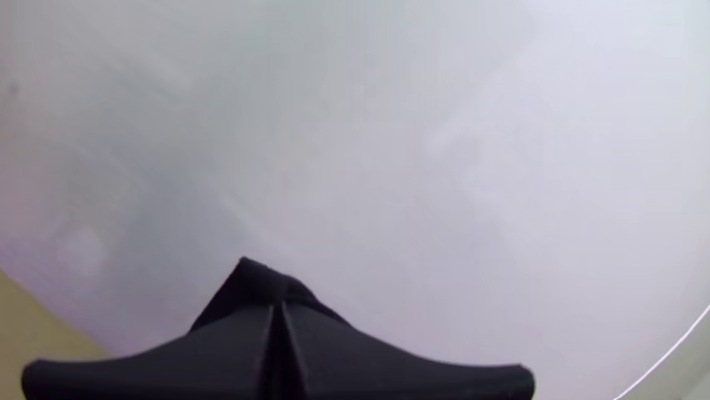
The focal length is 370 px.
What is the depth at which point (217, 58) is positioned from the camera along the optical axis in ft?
1.28

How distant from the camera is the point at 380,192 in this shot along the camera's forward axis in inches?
19.18

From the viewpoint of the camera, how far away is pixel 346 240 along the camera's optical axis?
511 mm

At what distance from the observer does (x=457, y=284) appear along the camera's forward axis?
1.865ft

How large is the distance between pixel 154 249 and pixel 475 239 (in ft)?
1.56

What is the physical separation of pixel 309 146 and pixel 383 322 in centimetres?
31.2

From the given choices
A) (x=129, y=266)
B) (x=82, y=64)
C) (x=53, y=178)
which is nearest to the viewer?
(x=82, y=64)

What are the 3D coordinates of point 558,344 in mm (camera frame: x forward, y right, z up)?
(684, 463, -300)

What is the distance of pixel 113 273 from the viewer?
487 millimetres

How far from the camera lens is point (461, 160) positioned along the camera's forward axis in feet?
1.58

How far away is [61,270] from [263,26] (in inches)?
20.05

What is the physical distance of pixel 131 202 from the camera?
0.44 m

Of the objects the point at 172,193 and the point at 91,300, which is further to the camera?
the point at 91,300

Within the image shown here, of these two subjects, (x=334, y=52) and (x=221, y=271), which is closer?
(x=334, y=52)

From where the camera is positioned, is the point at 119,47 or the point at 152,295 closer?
the point at 119,47

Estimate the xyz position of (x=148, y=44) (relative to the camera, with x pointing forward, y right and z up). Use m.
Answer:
(0.369, -0.239, 0.193)

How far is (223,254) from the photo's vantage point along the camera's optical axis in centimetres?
49.4

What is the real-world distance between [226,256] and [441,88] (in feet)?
1.20

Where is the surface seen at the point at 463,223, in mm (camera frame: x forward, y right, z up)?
(524, 159, -33)

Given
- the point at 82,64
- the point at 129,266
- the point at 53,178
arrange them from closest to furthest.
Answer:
the point at 82,64 → the point at 53,178 → the point at 129,266

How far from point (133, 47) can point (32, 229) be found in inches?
14.03

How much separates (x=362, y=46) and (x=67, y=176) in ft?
1.45

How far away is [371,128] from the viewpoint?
45.1 cm
